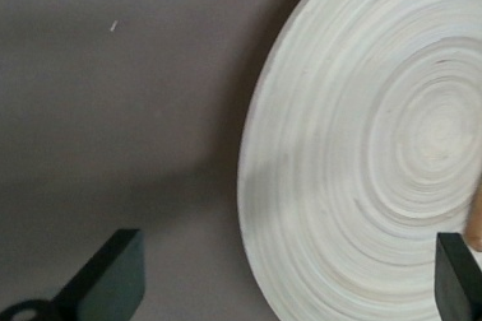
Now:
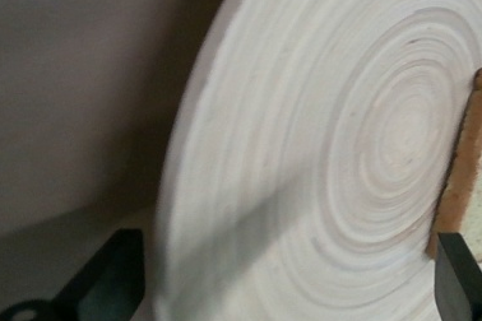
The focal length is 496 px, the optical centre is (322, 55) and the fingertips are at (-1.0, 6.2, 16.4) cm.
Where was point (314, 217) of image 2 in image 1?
[356, 183]
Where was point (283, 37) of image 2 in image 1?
[326, 50]
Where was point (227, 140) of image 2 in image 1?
[286, 110]
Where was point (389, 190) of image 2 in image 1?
[425, 177]
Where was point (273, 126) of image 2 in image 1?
[321, 108]
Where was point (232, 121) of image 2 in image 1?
[289, 98]
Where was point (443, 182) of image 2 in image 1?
[479, 181]
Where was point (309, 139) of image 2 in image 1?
[351, 124]
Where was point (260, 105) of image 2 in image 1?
[310, 91]
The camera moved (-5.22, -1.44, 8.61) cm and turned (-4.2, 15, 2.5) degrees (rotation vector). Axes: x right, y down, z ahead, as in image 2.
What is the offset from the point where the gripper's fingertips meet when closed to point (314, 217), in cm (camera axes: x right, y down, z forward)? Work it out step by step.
Match in image 1: (356, 183)
Lens distortion: small
With the camera's turn undone = (356, 183) rotated by (4.2, -15, -2.5) degrees = (230, 148)
Parallax in x = 230 - 314 = -84 px
Pixels from centre = 230 - 322 = -92 px
Depth = (focal length * move right - pixels from centre * move ahead) / parallax = (496 * (-5.22) - (-92) * 8.61) / (-84) = (-2589.12 - (-792.12)) / (-84) = -1797 / (-84) = 21.4 cm
Right of the camera = (x - centre x) * depth / focal length = (314 - 322) * 21.4 / 496 = -0.3 cm
Down from the camera = (y - centre y) * depth / focal length = (217 - 55) * 21.4 / 496 = 7.0 cm
Offset = (right, down, depth) - fingertips = (-0.3, 7.0, 21.4) - (-1.0, 6.2, 16.4) = (0.7, 0.8, 5.0) cm
Between the fingers? no
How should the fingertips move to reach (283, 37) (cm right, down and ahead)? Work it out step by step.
Match in image 1: (326, 50)
Lens distortion: small
With the camera's turn undone = (326, 50) rotated by (4.2, -15, -2.5) degrees = (192, 15)
Parallax in x = 192 - 283 = -91 px
Pixels from centre = 192 - 322 = -130 px
Depth = (focal length * move right - pixels from centre * move ahead) / parallax = (496 * (-5.22) - (-130) * 8.61) / (-91) = (-2589.12 - (-1119.3)) / (-91) = -1469.82 / (-91) = 16.2 cm
Right of the camera = (x - centre x) * depth / focal length = (283 - 322) * 16.2 / 496 = -1.3 cm
Down from the camera = (y - centre y) * depth / focal length = (37 - 55) * 16.2 / 496 = -0.6 cm
Offset = (right, down, depth) - fingertips = (-1.3, -0.6, 16.2) - (-1.0, 6.2, 16.4) = (-0.3, -6.8, -0.2) cm
Between the fingers? no
